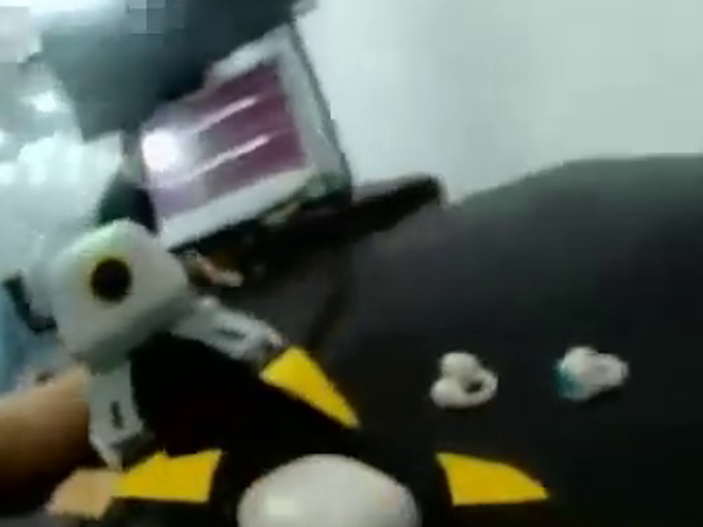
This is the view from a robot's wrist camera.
Question: the camera and point (237, 178) more than 100 centimetres apart?
Answer: Nope

Question: If I'm looking through this camera, how far away is point (36, 191)? Use cm. Leave out the unit.
Answer: 232.3

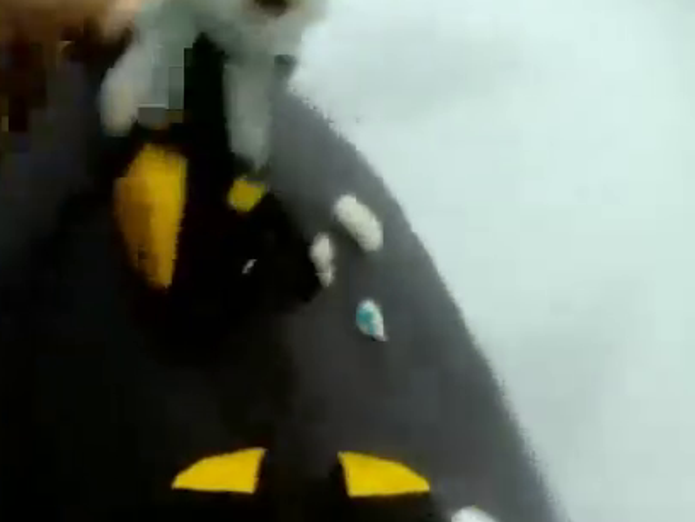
Question: the camera and point (319, 98) more than 60 centimetres apart?
Answer: Yep

Question: If I'm looking through this camera, how far away is point (104, 241)? Use cm. Leave out the unit.
Answer: 13.0

